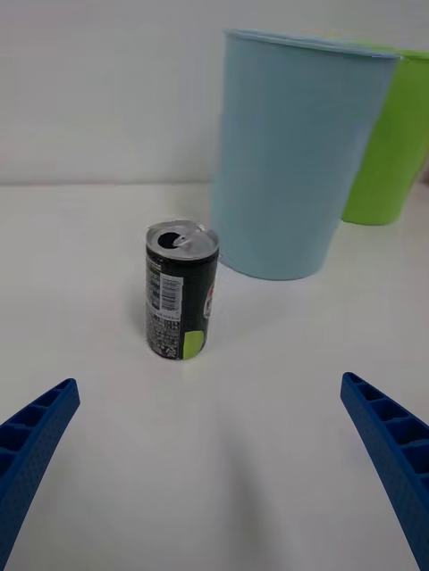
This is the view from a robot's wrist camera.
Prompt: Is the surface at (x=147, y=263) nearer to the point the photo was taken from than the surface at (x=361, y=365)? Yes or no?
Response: Yes.

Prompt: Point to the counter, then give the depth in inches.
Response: (x=89, y=268), 15 inches

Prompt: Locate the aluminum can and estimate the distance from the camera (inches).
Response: (x=181, y=290), 10 inches

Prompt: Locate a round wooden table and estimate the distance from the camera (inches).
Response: This image doesn't seem to have a round wooden table in it.

